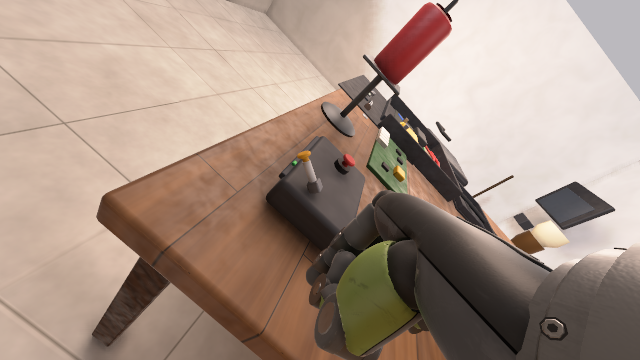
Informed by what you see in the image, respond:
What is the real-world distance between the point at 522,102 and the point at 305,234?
13.639 feet

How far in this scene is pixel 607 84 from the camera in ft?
9.371

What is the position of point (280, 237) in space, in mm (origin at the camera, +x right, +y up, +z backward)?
(-56, -82, -330)

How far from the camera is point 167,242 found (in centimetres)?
23.1

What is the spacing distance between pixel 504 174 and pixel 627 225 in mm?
1321

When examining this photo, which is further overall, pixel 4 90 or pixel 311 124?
pixel 4 90

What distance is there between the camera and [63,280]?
26.71 inches

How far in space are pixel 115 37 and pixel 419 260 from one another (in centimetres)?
195.5

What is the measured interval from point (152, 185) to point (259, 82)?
220.4 centimetres

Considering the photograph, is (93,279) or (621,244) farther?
(621,244)

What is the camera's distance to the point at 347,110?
2.438 ft

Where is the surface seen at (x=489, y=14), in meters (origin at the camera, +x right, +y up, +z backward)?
(2.129, 2.079, -2.904)

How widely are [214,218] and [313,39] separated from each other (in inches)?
159.31

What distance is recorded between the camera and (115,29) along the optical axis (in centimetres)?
137.8

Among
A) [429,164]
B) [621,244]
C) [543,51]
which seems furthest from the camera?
[543,51]

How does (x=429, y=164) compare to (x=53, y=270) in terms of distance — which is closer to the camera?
(x=53, y=270)

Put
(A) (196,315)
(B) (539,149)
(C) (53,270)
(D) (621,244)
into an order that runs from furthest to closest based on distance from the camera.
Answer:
(B) (539,149) > (D) (621,244) > (A) (196,315) > (C) (53,270)

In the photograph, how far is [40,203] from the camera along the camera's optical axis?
73.9 centimetres

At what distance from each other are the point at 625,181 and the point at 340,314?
4.927 metres

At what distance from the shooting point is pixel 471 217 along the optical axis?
118.1 cm

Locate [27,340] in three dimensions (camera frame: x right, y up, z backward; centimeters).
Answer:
(-73.6, -40.4, -58.2)

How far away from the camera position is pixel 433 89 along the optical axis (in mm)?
3440

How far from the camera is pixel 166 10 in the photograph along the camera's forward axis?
185.8cm
